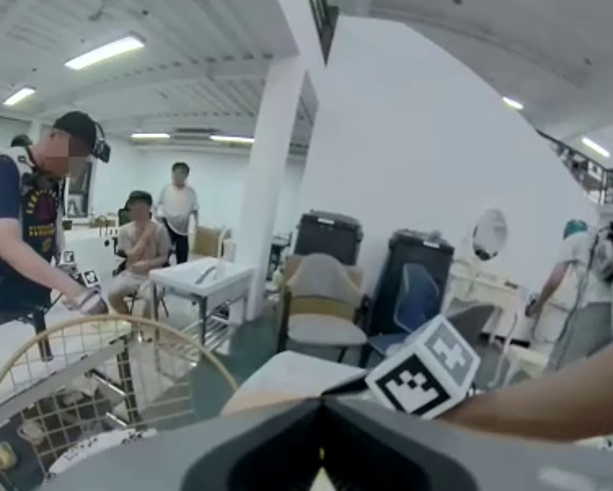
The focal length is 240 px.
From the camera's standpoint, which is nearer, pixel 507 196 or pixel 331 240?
pixel 331 240

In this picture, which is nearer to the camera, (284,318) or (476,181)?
(284,318)

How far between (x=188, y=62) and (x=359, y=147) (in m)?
2.206

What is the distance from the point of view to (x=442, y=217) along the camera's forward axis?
2.549m

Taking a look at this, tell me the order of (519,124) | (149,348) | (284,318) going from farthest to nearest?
1. (519,124)
2. (149,348)
3. (284,318)

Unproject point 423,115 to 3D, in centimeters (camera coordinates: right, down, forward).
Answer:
(128.5, -150.0, 248.5)

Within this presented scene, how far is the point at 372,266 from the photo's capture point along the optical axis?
2.728m

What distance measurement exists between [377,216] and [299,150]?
3.169 meters

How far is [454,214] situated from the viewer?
2.523 meters

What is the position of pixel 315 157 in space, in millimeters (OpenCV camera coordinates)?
(97, -1006, 2757)

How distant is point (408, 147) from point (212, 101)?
3.027m

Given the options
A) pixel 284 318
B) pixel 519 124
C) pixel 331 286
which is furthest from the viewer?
pixel 519 124

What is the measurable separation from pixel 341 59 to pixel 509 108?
208.7cm

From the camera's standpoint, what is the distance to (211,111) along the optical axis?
13.166ft

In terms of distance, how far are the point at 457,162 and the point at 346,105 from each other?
140.1 cm

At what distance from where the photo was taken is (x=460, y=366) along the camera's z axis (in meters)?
0.186

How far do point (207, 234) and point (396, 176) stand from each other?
4234mm

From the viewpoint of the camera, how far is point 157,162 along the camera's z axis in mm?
5269

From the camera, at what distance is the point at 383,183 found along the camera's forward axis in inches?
103.70

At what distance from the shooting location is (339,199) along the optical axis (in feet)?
8.974

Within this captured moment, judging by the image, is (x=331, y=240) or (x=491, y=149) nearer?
(x=331, y=240)

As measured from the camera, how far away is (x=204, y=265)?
6.305ft

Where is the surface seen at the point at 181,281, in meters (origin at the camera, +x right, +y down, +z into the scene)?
(-0.797, 0.215, 1.466)
